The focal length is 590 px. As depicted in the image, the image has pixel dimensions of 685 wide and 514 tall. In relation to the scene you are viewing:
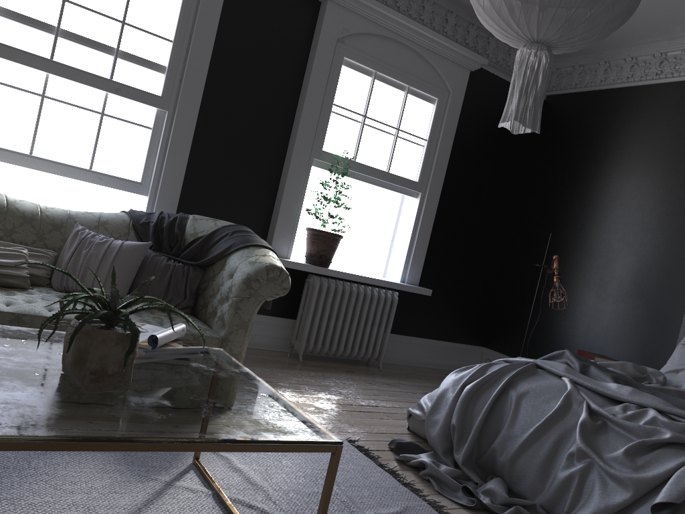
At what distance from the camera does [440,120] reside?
635cm

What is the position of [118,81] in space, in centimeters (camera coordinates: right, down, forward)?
(-175, -146, 465)

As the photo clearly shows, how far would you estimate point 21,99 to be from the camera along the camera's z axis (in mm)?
4389

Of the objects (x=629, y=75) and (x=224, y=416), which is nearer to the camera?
(x=224, y=416)

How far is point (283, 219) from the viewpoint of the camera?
18.2 ft

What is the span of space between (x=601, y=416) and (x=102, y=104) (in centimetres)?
417

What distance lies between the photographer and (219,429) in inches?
67.9

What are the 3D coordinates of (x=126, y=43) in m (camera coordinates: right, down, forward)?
(-1.70, -1.77, 4.65)

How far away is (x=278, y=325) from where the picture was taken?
5.82 m

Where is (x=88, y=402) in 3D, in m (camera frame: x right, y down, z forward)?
(-0.72, 0.38, 1.69)

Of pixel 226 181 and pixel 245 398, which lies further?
pixel 226 181

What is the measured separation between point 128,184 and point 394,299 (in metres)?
2.78

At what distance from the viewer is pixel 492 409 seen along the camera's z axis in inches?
141

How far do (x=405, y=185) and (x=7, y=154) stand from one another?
364cm

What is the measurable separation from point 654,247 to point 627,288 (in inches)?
18.7

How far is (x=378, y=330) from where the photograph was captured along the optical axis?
6.12m

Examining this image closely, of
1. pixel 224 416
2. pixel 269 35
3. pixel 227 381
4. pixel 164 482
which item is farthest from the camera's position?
pixel 269 35

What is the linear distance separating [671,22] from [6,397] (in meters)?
6.24

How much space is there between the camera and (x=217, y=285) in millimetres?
4107

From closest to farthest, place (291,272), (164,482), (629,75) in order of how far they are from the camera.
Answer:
1. (164,482)
2. (291,272)
3. (629,75)

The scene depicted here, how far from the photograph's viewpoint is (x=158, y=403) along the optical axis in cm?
182

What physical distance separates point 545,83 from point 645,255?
3.93 metres

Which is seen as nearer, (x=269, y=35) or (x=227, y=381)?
(x=227, y=381)
